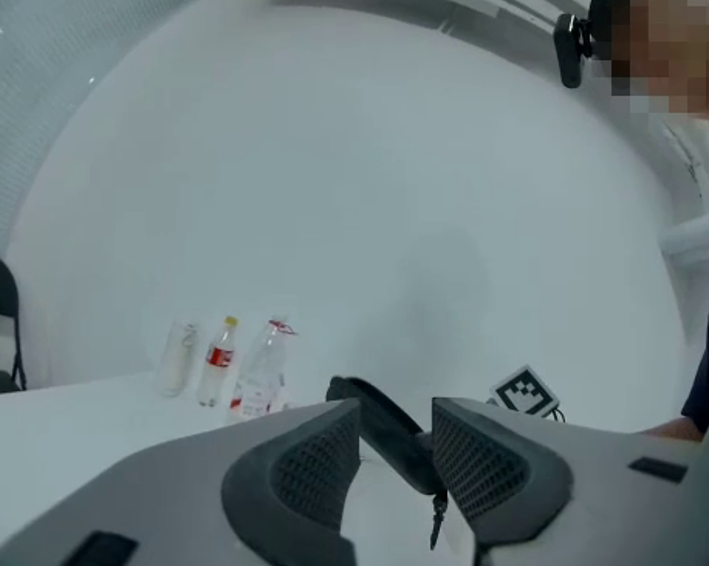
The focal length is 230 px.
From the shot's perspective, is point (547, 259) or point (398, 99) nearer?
point (547, 259)

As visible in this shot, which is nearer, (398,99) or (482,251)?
(482,251)

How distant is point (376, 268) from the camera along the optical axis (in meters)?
0.637

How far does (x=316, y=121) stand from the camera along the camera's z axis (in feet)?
2.422

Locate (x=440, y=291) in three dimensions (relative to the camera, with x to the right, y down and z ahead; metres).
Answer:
(0.240, 0.024, 0.626)

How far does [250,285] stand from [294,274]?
0.126 metres

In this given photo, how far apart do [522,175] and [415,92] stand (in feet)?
1.806

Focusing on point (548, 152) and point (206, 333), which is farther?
point (548, 152)

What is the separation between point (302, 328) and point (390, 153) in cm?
60.8

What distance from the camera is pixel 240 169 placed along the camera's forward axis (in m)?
0.697

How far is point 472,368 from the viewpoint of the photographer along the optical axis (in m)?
0.584

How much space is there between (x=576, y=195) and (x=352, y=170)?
0.947m

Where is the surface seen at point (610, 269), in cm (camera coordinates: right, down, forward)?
(106.7, -6.1, 63.3)

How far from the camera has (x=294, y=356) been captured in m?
0.593

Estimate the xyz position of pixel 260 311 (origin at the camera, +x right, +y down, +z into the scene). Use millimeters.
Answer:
(-249, 75, 613)

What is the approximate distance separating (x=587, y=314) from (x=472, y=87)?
43.55 inches

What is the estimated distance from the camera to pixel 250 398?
463 mm

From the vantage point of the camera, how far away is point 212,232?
65.3cm

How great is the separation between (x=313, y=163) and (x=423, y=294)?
20.82 inches

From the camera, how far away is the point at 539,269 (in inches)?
25.02

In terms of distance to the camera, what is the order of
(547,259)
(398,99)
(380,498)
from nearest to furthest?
(380,498)
(547,259)
(398,99)

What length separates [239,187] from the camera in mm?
682

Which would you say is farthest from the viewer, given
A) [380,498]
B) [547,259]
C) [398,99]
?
[398,99]
